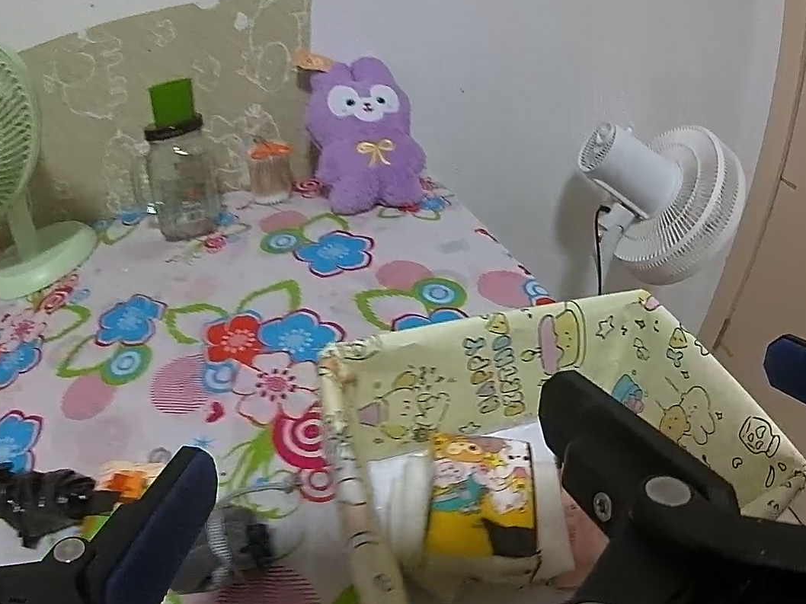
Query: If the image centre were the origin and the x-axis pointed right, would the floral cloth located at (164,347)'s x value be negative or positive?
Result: Negative
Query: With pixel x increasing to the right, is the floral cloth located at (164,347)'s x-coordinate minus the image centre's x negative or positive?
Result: Negative
